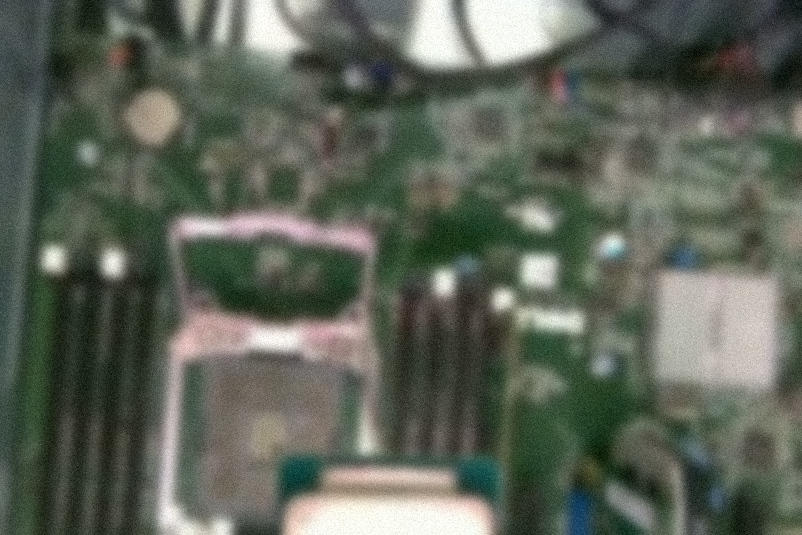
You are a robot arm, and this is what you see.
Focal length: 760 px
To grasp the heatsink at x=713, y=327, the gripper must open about 5 cm.
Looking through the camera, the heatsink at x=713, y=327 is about 27 cm away.
